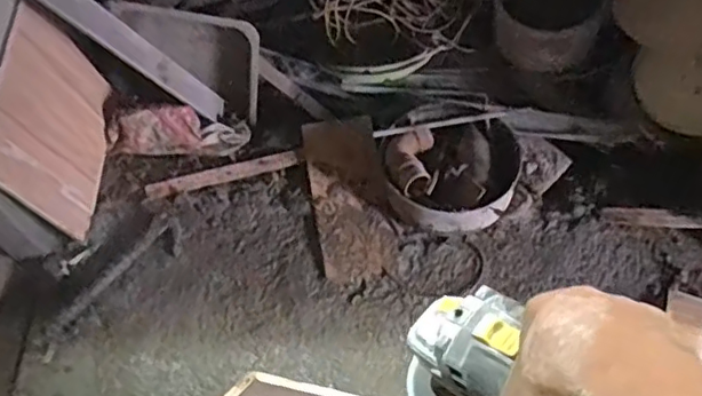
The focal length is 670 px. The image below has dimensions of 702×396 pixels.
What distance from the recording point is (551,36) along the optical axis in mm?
1415

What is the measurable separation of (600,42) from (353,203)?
1.988ft

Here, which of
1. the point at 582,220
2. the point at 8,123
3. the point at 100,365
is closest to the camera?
the point at 8,123

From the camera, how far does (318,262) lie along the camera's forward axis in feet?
4.436

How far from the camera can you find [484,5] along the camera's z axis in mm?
1420

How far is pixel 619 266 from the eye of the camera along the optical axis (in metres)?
1.387

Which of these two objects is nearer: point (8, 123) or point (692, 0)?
point (8, 123)

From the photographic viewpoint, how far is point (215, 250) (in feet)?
4.458

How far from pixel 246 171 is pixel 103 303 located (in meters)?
0.398

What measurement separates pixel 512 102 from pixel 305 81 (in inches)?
18.47

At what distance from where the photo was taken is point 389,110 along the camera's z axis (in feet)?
4.926

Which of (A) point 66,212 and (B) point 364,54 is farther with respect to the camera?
(B) point 364,54

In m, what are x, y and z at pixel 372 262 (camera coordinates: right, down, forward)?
(0.042, 0.130, 1.347)

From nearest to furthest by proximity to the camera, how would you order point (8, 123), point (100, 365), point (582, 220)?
point (8, 123), point (100, 365), point (582, 220)

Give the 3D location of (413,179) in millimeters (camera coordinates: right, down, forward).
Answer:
(121, -37, 1300)

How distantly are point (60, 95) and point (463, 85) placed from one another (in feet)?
2.790

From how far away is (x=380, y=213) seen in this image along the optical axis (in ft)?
4.569

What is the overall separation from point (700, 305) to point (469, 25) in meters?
0.738

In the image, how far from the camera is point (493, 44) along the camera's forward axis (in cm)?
145.8

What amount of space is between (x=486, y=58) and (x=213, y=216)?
68.4 cm

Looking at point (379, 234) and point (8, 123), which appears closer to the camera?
point (8, 123)

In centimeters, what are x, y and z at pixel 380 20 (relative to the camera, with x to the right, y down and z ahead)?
(6.4, -39.0, 147.4)

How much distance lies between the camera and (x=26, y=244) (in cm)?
132.1
